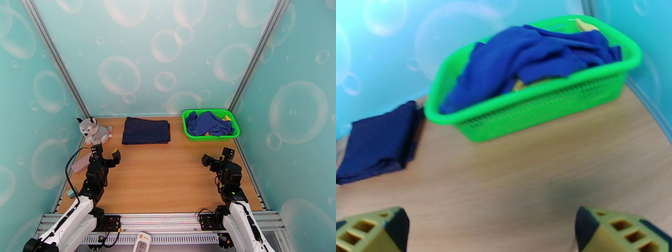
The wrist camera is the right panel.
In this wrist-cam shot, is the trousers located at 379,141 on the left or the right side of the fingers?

left

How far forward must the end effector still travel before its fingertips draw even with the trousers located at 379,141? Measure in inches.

11.3

